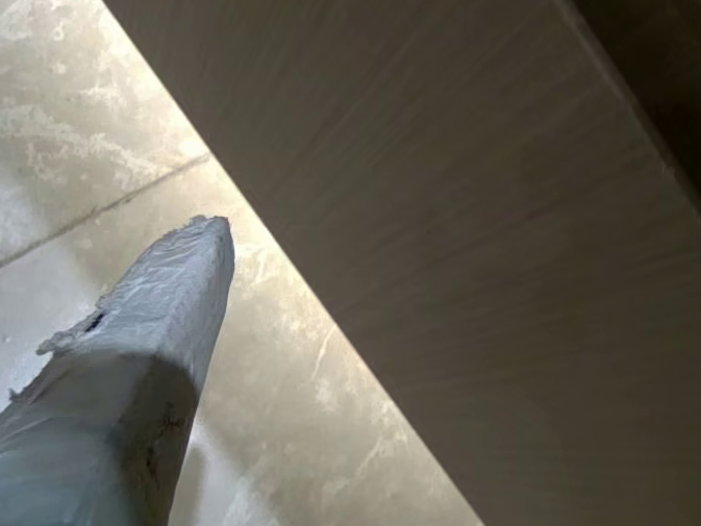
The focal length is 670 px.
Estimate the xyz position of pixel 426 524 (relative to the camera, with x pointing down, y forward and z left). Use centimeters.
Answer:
(23.5, 59.8, -7.0)

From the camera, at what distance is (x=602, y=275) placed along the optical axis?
221 millimetres

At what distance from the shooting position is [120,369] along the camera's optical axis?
0.09m

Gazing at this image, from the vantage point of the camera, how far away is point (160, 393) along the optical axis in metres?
0.10

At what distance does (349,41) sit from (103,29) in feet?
1.40

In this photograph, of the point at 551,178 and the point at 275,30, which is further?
the point at 275,30

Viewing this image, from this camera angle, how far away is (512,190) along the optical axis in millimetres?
233

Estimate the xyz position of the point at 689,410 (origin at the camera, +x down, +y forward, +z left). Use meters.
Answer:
(0.052, 0.224, -0.119)

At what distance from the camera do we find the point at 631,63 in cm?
17.6

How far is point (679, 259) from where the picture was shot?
0.635 ft

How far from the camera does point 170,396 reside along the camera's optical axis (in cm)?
10.0

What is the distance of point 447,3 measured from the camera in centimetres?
21.0

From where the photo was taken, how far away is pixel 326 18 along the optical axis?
260 mm

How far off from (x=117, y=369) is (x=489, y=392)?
25.5 cm

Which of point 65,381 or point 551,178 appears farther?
point 551,178

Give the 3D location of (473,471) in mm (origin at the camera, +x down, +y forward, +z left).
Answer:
(121, 385, -73)

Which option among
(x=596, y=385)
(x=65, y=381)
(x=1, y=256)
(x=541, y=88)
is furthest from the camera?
(x=1, y=256)

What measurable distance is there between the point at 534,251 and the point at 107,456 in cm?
18.8

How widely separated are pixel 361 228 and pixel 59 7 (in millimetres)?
417

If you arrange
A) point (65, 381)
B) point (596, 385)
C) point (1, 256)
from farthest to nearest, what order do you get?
point (1, 256) > point (596, 385) > point (65, 381)

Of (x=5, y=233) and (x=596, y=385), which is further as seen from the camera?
(x=5, y=233)

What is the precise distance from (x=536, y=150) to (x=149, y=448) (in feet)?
0.53

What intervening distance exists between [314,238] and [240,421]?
250 millimetres
